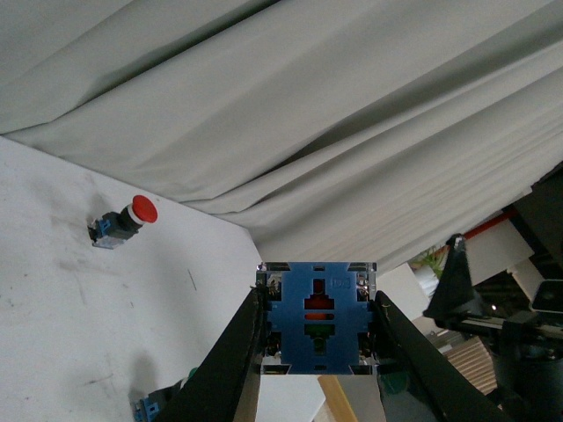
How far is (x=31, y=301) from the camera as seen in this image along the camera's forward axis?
1.019ft

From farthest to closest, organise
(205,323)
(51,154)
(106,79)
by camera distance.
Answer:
(205,323)
(51,154)
(106,79)

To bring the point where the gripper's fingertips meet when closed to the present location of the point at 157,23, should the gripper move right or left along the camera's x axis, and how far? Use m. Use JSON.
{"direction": "left", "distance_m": 0.116}

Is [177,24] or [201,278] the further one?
[201,278]

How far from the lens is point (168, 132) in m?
0.449

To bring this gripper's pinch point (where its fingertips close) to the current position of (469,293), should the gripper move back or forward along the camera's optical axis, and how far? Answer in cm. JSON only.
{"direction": "forward", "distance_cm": 19.9}

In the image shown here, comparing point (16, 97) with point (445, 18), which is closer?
point (16, 97)

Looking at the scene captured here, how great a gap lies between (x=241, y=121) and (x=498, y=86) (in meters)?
0.482

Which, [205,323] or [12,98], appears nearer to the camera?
[12,98]

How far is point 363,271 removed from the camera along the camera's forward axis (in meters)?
0.095

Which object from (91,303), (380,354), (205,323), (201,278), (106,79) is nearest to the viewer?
(380,354)

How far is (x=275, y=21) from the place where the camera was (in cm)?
34.7

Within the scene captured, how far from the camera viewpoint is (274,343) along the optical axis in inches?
3.60

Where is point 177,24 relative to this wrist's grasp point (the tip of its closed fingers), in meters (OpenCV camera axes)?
(-0.102, -0.192, 0.208)

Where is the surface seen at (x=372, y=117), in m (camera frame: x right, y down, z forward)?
(0.161, -0.176, 0.625)

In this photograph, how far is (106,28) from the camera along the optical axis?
284 millimetres

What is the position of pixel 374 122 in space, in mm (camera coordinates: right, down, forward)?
(168, -170, 639)

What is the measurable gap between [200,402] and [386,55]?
1.694 ft

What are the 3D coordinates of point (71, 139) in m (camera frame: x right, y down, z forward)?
(-0.244, -0.089, 0.404)

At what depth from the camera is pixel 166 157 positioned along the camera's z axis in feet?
1.669

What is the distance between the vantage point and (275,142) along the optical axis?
581 millimetres

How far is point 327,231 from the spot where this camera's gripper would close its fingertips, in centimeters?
86.8

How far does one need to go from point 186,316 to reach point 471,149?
28.34 inches

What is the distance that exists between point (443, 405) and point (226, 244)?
76.4cm

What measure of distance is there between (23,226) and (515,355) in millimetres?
440

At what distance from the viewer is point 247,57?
14.83 inches

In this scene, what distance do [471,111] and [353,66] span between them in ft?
1.065
